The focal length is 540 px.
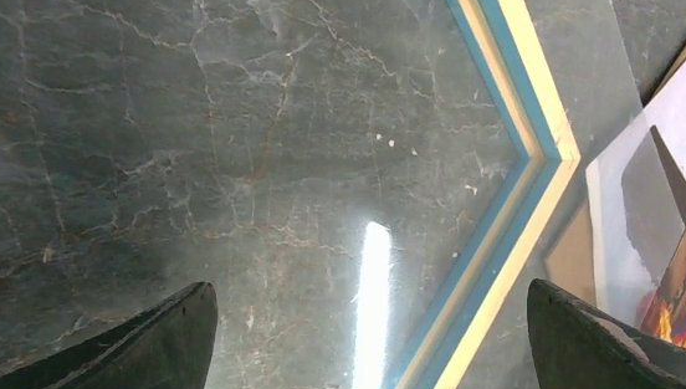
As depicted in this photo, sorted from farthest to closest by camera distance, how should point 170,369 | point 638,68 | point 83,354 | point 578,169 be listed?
point 638,68
point 578,169
point 170,369
point 83,354

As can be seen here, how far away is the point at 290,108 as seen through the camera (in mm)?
176

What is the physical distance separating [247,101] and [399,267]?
0.311ft

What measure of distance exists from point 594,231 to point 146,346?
294mm

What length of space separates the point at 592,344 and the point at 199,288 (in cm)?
9.4

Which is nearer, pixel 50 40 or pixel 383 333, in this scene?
pixel 50 40

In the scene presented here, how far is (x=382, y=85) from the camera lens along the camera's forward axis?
0.657 feet

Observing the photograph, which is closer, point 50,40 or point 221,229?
point 50,40

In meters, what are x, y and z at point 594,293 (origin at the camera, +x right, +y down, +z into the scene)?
(0.167, 0.066, 0.343)

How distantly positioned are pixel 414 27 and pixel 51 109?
0.130m

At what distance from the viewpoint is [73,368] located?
3.49 inches

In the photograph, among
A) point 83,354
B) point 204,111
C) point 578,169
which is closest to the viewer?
point 83,354

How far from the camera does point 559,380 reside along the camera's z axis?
0.117m

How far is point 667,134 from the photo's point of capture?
38.8 cm

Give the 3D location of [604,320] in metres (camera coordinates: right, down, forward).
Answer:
(0.054, 0.026, 0.107)

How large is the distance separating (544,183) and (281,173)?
5.55 inches

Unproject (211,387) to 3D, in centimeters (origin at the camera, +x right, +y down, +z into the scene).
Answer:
(-4.2, 6.1, 17.0)

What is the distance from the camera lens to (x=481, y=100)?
0.792 feet

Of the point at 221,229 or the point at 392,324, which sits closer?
the point at 221,229

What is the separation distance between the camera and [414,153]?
217 mm

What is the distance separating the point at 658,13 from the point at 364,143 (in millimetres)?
281

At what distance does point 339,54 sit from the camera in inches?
7.32

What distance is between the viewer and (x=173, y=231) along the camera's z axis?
156 mm
